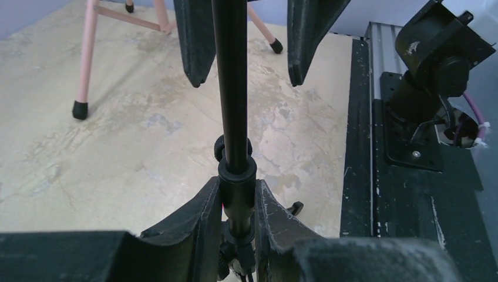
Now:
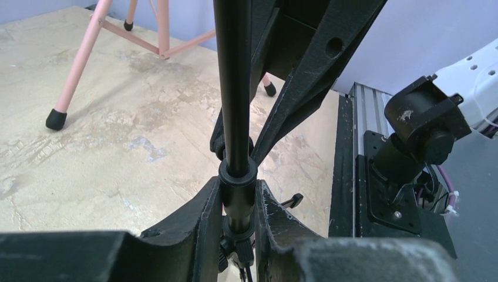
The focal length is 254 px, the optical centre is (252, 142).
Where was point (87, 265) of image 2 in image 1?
on the gripper
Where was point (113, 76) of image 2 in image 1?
[123, 61]
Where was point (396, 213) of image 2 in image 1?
[415, 153]
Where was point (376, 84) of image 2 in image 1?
[394, 20]
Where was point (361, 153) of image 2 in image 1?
[377, 97]
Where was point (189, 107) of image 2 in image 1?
hidden
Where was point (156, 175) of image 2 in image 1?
[174, 146]
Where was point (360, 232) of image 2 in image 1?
[376, 176]
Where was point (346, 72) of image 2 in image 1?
[358, 12]
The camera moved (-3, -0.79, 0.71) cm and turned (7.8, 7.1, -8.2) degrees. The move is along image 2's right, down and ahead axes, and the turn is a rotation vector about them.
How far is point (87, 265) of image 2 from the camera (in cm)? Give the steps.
In image 1: it moves with the camera, so can't triangulate
Estimated depth ≈ 3.0 cm
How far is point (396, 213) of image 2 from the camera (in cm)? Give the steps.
In image 1: (415, 153)
Lens distortion: small
Corrected for the turn = (415, 153) rotated by (-7.8, -7.1, 8.2) degrees = (371, 206)
Shift in x = 371 - 396 = -25 px
Pixels from centre = 371 - 252 = 119 px
Depth = (focal length × move right - pixels from centre × move ahead) / shift = (254 × (-3) - 119 × 0.71) / (-25) = (-762 - 84.49) / (-25) = -846.49 / (-25) = 33.9 cm
